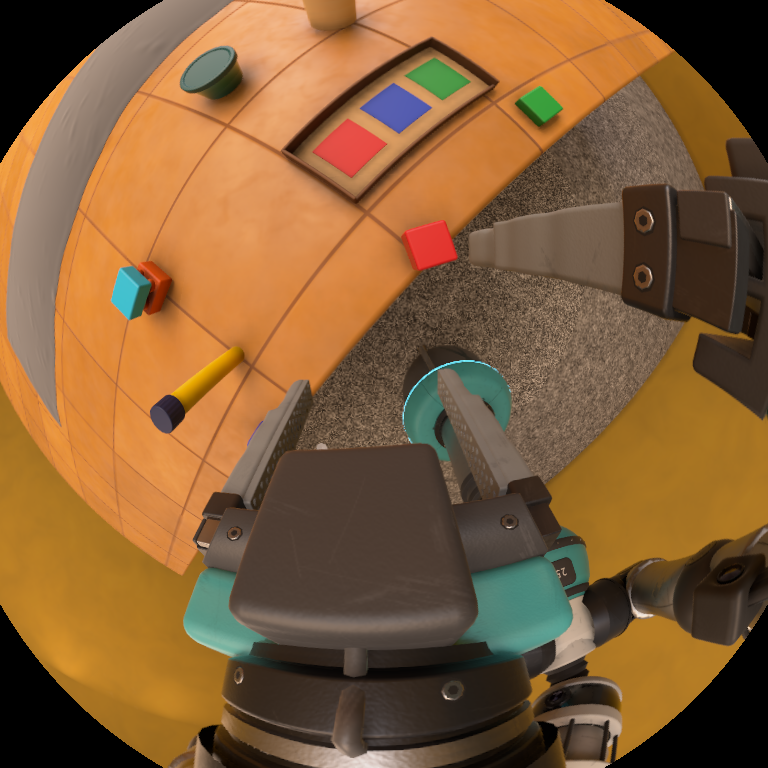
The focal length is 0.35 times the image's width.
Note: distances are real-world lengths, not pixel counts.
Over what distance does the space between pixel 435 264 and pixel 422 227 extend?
3.6 cm

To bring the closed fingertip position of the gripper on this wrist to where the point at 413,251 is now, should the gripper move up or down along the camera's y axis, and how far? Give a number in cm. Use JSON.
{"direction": "up", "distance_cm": 11.9}

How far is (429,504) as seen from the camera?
0.04m

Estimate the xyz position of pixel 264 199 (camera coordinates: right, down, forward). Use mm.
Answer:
(-127, -197, 217)

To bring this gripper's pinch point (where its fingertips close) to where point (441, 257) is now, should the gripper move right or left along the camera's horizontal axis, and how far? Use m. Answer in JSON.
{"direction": "right", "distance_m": 0.058}

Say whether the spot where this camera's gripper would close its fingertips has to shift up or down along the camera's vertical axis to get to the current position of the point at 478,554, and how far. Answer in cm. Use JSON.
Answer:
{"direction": "down", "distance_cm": 3.5}

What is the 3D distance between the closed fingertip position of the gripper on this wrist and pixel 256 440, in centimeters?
8.3

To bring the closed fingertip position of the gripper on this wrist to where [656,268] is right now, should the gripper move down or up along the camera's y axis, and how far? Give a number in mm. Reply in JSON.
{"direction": "up", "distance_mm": 19}

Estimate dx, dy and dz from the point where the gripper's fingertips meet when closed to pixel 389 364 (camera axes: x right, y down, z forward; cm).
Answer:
(2.9, -8.3, 94.1)

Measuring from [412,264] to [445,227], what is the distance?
0.05m

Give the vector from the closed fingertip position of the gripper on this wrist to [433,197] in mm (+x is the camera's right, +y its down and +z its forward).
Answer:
(57, -193, 56)

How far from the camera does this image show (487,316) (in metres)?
1.03

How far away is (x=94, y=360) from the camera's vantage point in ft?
0.91

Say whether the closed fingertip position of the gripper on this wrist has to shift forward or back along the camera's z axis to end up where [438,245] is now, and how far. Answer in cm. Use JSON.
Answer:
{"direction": "forward", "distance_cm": 4.5}

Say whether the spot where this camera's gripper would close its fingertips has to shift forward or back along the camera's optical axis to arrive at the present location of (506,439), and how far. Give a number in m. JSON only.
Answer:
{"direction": "back", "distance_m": 0.073}

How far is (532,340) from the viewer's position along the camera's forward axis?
42.28 inches

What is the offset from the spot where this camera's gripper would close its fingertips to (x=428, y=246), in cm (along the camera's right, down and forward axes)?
(4.6, -12.4, 4.5)

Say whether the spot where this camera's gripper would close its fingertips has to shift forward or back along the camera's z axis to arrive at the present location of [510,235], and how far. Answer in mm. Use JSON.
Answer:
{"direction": "back", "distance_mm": 99}

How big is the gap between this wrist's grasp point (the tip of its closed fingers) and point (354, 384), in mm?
984

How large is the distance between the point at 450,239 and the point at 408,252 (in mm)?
44
